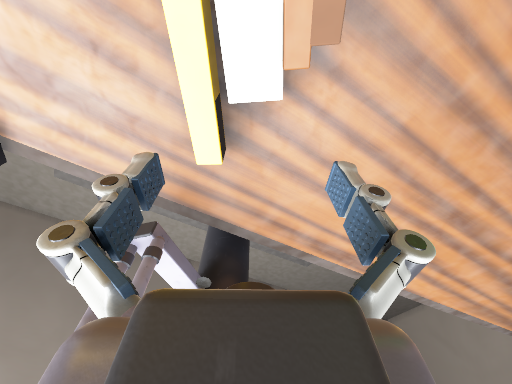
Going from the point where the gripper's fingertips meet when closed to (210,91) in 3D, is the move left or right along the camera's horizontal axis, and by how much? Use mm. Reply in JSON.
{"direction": "left", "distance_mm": 42}

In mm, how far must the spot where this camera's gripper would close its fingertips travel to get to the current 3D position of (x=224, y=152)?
167

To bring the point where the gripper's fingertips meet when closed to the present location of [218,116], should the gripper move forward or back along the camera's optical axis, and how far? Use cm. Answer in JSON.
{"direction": "forward", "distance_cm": 11.5}

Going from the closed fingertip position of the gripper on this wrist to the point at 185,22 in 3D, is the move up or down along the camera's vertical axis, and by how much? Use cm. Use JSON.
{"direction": "up", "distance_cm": 13.6}

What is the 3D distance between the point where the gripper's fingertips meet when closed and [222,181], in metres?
0.217

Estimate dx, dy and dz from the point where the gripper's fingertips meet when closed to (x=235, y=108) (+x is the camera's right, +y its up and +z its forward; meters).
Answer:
(-0.021, 0.095, 0.140)

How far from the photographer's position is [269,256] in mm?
1788

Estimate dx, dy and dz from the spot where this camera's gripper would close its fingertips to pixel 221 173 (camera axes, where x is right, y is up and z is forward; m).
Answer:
(-0.049, 0.016, 0.202)

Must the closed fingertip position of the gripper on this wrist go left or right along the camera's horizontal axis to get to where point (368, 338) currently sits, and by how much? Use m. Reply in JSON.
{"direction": "right", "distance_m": 0.019}

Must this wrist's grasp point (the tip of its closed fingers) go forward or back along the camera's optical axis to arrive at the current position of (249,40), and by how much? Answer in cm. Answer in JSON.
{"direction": "forward", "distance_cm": 6.4}

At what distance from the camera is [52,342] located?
1.104 m

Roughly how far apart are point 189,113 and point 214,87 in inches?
1.54

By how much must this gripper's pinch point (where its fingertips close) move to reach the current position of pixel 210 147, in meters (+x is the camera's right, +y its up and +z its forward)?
(-0.050, 0.041, 0.125)

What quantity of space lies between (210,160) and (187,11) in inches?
5.74

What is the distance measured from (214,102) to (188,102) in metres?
0.028

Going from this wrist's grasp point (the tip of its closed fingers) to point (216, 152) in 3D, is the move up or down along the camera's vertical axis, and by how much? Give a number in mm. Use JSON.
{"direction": "up", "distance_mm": 36}

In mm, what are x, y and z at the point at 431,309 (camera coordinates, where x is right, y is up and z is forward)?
(1799, -1204, 2219)

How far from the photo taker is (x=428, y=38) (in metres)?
0.234

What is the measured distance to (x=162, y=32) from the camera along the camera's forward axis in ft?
0.758

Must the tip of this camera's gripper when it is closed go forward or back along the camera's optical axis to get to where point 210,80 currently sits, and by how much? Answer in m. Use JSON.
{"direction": "forward", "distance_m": 0.080}
